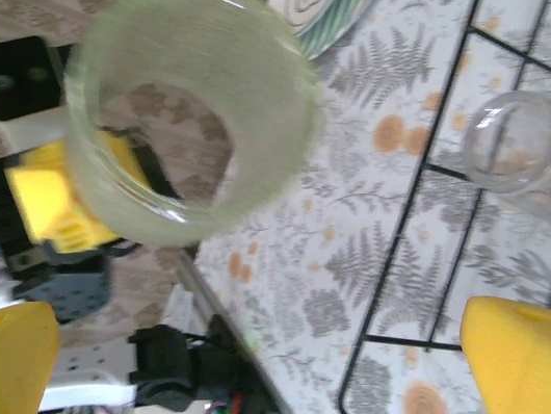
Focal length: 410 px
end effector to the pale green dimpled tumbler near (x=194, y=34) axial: 4 cm.
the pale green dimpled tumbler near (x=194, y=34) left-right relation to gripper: Left.
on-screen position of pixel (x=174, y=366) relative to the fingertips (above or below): Below.
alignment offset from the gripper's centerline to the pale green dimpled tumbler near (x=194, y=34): Left: 2 cm, up: 6 cm.
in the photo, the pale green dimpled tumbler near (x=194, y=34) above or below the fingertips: Above.
